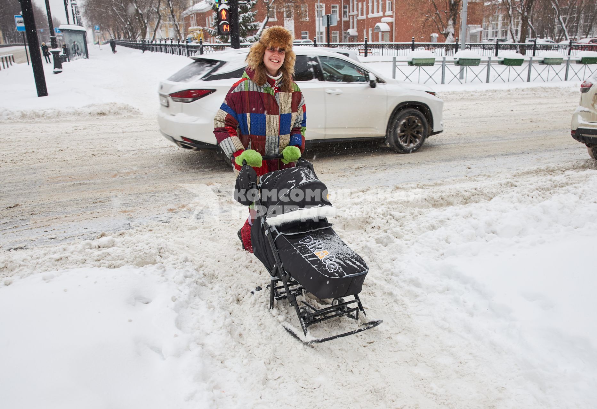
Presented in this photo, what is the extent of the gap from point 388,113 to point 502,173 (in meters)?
1.99

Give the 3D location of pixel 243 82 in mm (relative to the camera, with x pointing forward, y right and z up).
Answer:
(3223, -412, 917)

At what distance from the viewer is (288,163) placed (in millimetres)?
3381

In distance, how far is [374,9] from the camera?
183 feet

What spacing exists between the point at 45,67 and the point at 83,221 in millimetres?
29736

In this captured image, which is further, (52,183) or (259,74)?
(52,183)

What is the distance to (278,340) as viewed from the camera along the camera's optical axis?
2893mm

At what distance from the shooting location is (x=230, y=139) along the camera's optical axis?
10.5 ft

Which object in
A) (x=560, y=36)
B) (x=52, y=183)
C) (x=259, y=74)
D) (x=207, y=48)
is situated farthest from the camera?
(x=560, y=36)

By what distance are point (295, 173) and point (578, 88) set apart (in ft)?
61.8

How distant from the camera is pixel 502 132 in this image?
29.7 ft

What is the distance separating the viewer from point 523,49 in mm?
28297

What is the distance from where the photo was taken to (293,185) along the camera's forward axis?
2.87 meters

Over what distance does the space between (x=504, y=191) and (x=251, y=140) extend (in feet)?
11.2

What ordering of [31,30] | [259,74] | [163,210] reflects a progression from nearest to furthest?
[259,74]
[163,210]
[31,30]

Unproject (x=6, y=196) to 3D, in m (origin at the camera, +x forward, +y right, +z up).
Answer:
(5.47, -3.73, 0.10)

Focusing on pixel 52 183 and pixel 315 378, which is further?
pixel 52 183

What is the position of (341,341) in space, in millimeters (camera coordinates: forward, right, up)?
(2902, 293, -928)

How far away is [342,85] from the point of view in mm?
6703

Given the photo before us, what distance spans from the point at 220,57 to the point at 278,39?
344 centimetres

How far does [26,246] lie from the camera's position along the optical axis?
4.06 meters

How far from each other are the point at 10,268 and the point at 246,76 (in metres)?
2.40

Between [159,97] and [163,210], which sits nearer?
[163,210]
